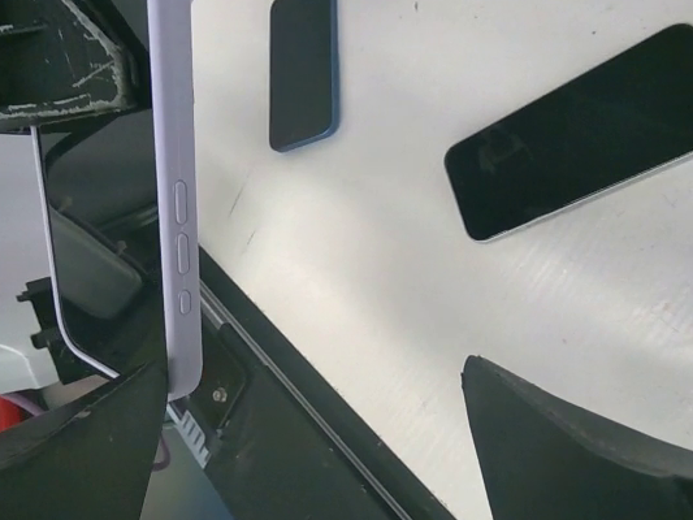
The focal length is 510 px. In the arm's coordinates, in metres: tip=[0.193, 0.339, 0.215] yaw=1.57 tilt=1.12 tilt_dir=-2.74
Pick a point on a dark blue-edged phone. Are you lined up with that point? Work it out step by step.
Dark blue-edged phone: pixel (302, 16)
Where the gripper would land, going straight down: (528, 364)
Offset right in the image ≈ -0.170 m
Offset up in the image ≈ 0.296 m
Image right, in the arm's axes = (cos(yaw), sin(yaw)) = (cos(1.57), sin(1.57)) = (0.001, 1.000)
Image up, in the arm's axes = (-sin(yaw), cos(yaw)) = (-1.000, 0.001)
Move = offset right × image right + offset up × image up = -0.170 × (0.001, 1.000) + 0.296 × (-1.000, 0.001) = (-0.296, -0.170) m
New position = tip + move = (0.193, 0.339) + (-0.296, -0.170) = (-0.103, 0.169) m
Length of the move = √((-0.296)² + (-0.170)²) = 0.341 m
Lined up (within 0.02 m)? 0.341 ≥ 0.02, so no
